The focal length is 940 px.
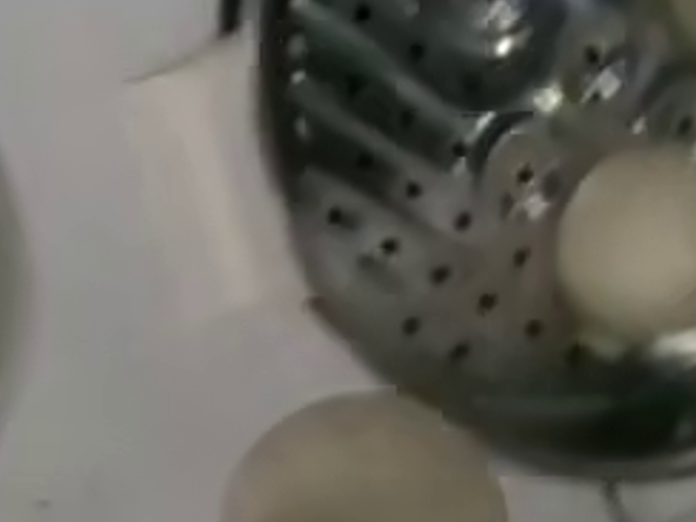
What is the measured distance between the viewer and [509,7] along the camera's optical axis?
367 millimetres

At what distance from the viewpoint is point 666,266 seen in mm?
353

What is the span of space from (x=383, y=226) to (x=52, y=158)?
0.654 feet

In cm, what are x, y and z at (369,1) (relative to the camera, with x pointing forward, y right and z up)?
(35.6, 0.7, 9.4)

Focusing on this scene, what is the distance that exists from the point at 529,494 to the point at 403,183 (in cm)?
27.9

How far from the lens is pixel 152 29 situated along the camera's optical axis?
1.568 feet

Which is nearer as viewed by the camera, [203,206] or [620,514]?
[203,206]

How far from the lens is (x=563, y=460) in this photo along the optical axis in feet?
1.14

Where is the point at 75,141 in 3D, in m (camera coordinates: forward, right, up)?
(0.478, -0.139, 0.060)

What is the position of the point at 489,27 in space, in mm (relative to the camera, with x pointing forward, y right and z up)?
(367, 53, 87)

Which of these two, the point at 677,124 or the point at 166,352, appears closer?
the point at 677,124

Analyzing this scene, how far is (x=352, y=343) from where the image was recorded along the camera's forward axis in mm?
366

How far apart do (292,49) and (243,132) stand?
73 millimetres

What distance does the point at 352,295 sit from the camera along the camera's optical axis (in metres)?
0.37

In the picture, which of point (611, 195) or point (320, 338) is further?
point (320, 338)

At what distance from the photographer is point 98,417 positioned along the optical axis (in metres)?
0.51

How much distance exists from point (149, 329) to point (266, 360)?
0.07 m

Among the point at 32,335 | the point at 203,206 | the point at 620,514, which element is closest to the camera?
the point at 203,206

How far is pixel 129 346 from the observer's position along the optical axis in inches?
19.77

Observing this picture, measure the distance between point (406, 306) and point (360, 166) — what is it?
0.190 ft

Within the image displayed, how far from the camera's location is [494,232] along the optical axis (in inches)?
15.04

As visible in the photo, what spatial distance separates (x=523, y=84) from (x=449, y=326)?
99 mm

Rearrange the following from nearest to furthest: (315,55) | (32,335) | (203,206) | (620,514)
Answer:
(203,206) < (315,55) < (32,335) < (620,514)
